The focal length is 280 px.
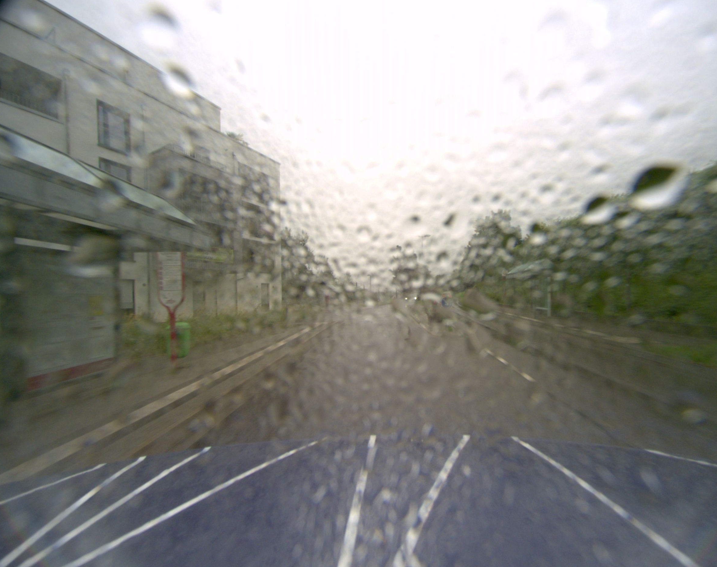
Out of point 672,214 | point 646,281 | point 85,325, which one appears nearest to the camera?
point 85,325

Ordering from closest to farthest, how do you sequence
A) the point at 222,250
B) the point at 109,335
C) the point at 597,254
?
the point at 109,335 → the point at 597,254 → the point at 222,250

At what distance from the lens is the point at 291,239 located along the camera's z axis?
127ft

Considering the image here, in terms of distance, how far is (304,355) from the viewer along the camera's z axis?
805 centimetres

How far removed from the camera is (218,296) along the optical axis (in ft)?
66.7

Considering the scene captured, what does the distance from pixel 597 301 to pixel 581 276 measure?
4772 millimetres

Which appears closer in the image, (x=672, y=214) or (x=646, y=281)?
(x=672, y=214)

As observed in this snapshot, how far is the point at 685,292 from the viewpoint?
315 inches

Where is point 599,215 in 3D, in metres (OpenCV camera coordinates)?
(12.61, -3.55, 13.95)

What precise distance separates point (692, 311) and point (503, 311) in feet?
36.8

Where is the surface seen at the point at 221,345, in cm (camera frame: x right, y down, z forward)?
(-485, 222, 1004)

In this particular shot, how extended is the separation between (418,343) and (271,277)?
18.6m

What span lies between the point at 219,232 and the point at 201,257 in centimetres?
1770

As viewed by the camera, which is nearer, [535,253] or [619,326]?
[619,326]

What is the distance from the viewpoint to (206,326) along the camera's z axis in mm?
10868

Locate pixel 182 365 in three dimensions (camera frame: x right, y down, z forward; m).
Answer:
(-4.28, 2.02, 6.94)

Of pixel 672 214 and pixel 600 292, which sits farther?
pixel 600 292

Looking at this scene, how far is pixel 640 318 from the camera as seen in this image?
9293mm

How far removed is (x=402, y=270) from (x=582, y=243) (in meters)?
40.2

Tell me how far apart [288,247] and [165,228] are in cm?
3781

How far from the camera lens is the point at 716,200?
8457 mm

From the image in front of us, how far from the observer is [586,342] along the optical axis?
8.21 m

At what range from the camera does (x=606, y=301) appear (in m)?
11.6
